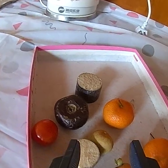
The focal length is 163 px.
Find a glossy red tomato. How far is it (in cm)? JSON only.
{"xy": [44, 132], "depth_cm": 15.9}
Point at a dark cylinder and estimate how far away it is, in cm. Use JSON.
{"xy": [88, 87], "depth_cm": 20.9}
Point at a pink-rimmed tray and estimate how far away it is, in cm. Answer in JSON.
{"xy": [86, 47], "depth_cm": 27.2}
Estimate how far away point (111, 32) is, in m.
0.34
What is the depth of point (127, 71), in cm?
29.1
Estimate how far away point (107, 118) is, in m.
0.19
